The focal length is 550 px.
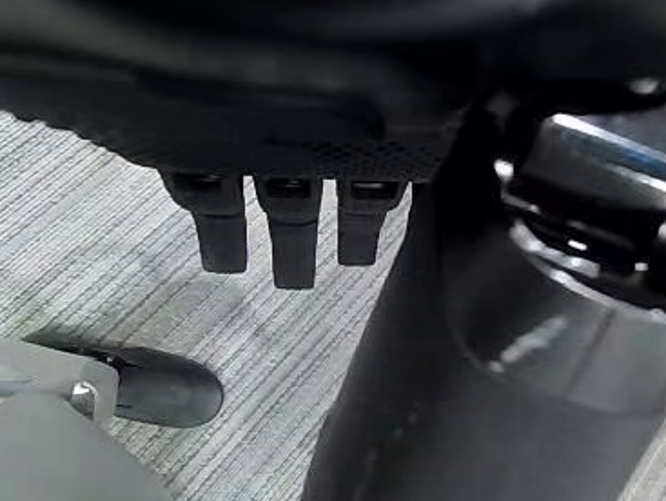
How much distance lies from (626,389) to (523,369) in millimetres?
13

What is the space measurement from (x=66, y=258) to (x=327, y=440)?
54.4 cm

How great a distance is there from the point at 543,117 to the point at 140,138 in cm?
5.2

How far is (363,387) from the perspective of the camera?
0.09 metres

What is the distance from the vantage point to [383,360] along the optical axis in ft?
0.29

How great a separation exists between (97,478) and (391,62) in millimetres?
174

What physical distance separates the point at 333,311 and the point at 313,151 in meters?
0.58

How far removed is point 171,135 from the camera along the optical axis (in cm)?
7.3

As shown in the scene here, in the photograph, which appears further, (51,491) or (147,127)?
(51,491)

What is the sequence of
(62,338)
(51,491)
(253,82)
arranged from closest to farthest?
(253,82)
(51,491)
(62,338)

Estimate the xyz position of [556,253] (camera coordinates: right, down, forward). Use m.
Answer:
(0.028, 0.000, 0.068)

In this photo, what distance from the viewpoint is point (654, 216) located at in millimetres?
70

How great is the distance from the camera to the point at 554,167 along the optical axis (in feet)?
0.22

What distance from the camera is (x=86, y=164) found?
58.7 cm

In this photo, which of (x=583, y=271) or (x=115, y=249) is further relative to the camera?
(x=115, y=249)

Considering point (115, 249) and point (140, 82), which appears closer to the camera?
point (140, 82)

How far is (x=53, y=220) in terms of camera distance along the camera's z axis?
57.4cm

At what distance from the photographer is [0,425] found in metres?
0.19

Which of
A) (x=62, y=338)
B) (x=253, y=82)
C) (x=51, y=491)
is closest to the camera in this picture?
(x=253, y=82)

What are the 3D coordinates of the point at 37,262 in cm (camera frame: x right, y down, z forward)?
(-29.6, 1.3, 56.7)

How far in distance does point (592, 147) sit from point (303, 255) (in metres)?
0.13

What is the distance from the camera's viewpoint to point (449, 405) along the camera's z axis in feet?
0.26

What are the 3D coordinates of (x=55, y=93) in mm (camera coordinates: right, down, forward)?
(-31, -18, 65)
